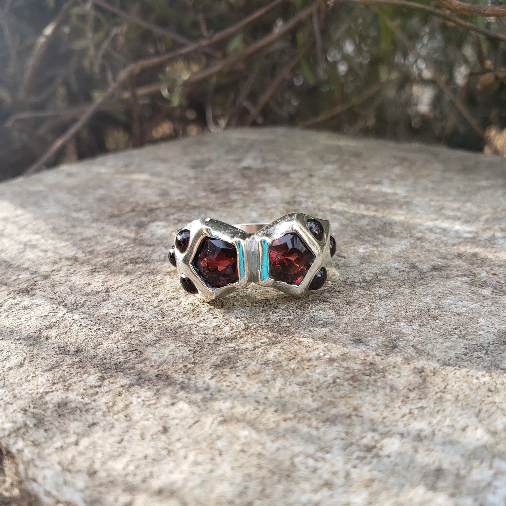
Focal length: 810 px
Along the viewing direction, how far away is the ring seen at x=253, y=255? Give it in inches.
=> 4.5 in
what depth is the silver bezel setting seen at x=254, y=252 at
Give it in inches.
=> 4.5 in
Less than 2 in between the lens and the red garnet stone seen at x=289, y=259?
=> nope
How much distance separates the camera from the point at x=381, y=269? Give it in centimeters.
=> 12.5 cm
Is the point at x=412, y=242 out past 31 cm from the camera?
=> nope
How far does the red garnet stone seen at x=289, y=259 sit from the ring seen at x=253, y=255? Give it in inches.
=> 0.2 in
